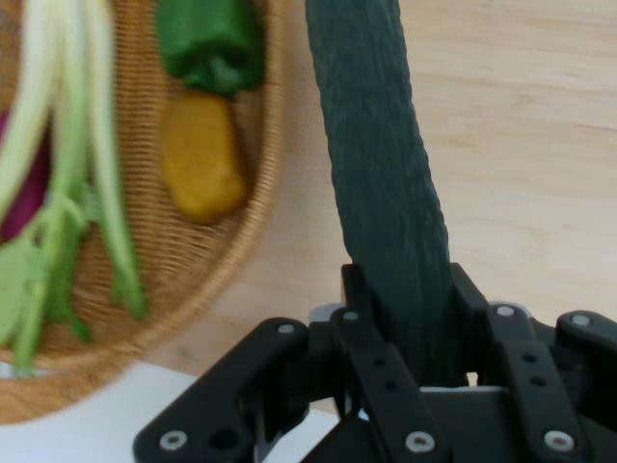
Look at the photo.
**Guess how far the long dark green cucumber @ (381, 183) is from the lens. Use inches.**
around 7 in

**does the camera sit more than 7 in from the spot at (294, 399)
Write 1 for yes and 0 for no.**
0

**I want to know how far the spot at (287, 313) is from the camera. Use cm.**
around 39 cm

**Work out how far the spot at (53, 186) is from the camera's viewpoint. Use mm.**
around 387 mm

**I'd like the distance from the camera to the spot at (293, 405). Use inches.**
around 6 in

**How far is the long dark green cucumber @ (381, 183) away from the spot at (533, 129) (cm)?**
around 24 cm

